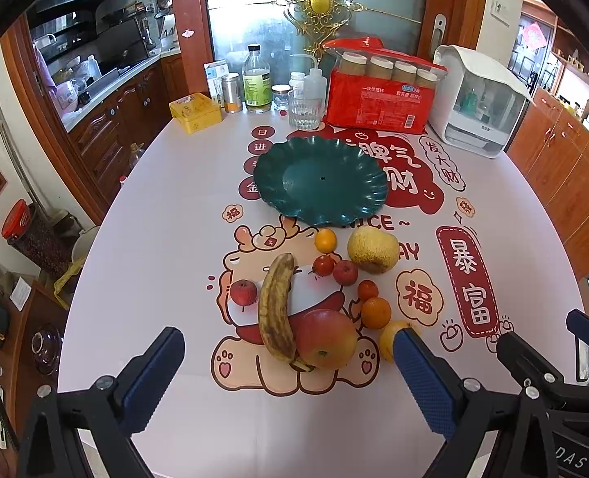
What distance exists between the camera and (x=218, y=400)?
0.799 ft

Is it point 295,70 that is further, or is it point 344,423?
point 295,70

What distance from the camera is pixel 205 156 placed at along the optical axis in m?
0.510

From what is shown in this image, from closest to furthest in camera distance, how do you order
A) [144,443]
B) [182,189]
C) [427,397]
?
[427,397] < [144,443] < [182,189]

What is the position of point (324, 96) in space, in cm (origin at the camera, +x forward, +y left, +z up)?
(55.8, -7.6, 35.8)

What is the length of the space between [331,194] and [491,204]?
1.335ft

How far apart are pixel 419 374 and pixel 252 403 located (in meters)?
0.235

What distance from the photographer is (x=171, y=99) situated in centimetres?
179.0

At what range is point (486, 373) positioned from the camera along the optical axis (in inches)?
9.99

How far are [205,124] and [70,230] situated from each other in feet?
3.722

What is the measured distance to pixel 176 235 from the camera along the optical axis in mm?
383

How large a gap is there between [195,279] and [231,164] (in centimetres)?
26.2

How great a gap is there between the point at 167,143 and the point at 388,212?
0.540m

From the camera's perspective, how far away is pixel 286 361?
0.258 metres

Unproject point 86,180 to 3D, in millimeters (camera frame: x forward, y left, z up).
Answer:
(918, 1032, 320)

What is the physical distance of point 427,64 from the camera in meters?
0.450

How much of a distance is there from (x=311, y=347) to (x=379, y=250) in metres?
0.143

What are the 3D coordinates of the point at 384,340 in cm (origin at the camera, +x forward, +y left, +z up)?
(26.0, -10.4, -11.4)

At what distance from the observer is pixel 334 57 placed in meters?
0.456

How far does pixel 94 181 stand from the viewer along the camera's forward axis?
0.997 metres

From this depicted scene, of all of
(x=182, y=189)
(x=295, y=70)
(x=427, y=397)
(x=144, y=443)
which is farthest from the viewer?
(x=295, y=70)

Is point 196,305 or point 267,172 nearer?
point 196,305
